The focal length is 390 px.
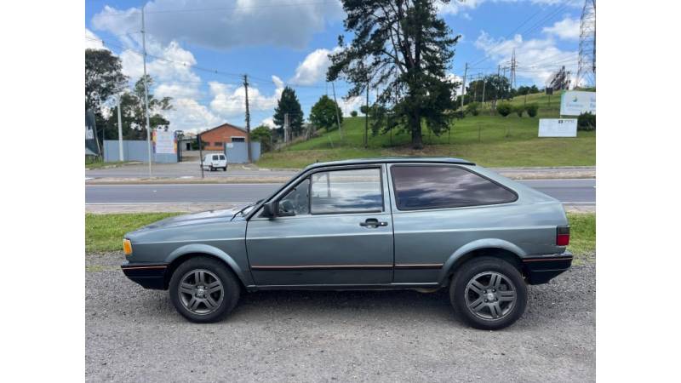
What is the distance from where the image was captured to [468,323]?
12.1 ft

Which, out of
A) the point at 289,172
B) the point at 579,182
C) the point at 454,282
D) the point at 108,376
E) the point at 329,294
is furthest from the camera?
the point at 289,172

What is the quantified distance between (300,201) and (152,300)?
2226mm

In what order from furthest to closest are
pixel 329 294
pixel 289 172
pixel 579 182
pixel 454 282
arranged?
pixel 289 172 → pixel 579 182 → pixel 329 294 → pixel 454 282

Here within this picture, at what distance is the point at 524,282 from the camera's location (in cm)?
370

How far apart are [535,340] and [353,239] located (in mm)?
1861

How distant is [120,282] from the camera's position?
5.03 meters

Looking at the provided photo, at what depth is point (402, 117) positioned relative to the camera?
119 feet

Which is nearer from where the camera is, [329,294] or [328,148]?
[329,294]

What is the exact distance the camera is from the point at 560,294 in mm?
4434

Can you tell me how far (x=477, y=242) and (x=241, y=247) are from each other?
225cm

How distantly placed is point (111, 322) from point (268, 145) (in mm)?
50382

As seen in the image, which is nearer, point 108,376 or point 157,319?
point 108,376

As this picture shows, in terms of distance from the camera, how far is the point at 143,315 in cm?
412

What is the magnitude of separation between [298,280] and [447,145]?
123 feet

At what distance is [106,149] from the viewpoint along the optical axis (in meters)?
45.8

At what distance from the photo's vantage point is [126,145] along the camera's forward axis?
46156 mm

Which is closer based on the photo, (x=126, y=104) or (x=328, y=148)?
(x=328, y=148)

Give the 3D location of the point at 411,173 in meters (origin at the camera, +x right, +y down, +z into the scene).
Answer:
(0.72, -0.18, 3.88)

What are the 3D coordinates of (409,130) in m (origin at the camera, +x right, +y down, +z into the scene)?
(6.70, -5.95, 37.75)

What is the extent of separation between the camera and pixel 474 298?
3695 mm

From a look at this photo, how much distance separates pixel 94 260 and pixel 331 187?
14.3ft

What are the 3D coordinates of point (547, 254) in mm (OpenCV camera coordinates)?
(1960, 600, 3648)
